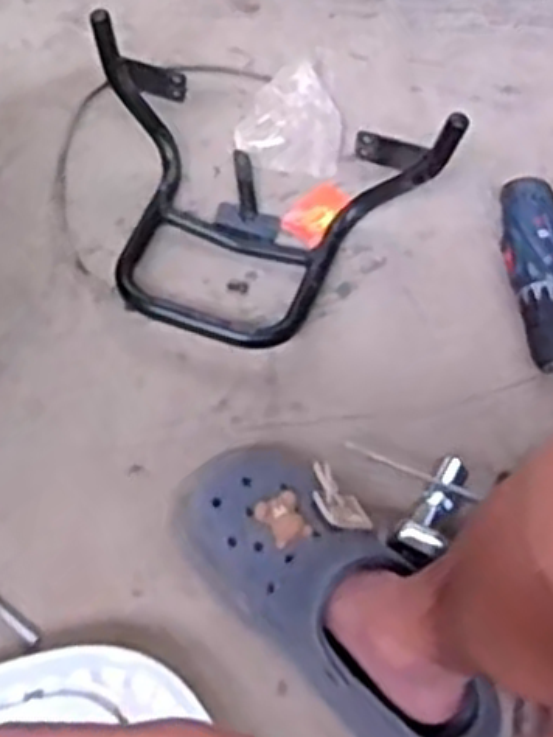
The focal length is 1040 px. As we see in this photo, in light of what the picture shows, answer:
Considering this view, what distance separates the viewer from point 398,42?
1.073 m

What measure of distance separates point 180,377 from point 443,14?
20.27 inches

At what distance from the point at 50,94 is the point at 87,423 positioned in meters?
0.374

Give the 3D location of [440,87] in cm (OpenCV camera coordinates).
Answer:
(17.0, -29.0, 105.1)

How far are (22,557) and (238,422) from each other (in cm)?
19.6

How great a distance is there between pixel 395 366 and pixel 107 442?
25.3 cm

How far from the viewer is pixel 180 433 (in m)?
0.861

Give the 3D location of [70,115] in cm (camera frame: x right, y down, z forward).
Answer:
(-20.8, -25.5, 102.5)

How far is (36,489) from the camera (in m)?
0.837

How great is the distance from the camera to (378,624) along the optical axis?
2.275 feet

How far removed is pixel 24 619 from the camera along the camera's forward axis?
786 mm

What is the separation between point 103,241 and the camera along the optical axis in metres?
0.949

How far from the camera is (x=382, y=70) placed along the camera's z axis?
1.055 metres

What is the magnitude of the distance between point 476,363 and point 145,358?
0.286 meters

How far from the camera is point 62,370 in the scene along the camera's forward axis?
0.883 m

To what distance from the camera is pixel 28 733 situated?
0.281 m

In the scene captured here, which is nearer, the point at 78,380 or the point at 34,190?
the point at 78,380

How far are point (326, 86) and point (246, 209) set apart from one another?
0.170 meters

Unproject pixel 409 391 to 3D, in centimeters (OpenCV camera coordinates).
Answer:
(11.3, 1.7, 90.5)
